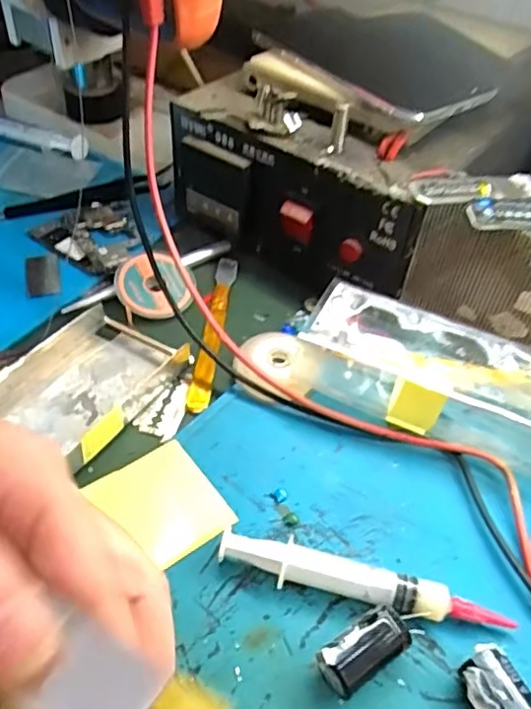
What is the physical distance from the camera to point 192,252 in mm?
393

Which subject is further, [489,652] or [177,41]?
[177,41]

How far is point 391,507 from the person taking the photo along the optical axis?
0.914 ft

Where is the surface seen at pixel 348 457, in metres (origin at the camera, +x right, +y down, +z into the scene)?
(0.039, 0.048, 0.296)

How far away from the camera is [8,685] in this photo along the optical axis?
129 mm

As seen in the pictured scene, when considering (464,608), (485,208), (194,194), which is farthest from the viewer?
(194,194)

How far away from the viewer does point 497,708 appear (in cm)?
21.0

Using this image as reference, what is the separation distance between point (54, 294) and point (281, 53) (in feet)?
0.620

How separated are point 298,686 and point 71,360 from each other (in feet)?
0.643

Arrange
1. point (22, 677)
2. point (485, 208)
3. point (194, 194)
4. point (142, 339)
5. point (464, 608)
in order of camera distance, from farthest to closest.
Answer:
point (194, 194) → point (142, 339) → point (485, 208) → point (464, 608) → point (22, 677)

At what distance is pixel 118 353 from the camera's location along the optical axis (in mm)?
340

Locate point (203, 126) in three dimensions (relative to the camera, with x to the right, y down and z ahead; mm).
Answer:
(-35, -129, 355)

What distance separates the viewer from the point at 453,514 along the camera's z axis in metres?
0.279

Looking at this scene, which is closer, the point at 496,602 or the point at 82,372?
the point at 496,602

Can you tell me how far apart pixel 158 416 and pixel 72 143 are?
25.3cm

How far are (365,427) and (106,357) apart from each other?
141 millimetres

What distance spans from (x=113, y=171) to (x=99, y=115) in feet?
0.178

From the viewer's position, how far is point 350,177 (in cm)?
31.3

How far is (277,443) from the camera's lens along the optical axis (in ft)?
0.984

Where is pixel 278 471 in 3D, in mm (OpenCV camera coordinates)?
(6, 54, 288)

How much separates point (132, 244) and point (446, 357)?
0.209 meters

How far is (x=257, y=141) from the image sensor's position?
1.127 ft

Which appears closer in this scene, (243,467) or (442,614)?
(442,614)
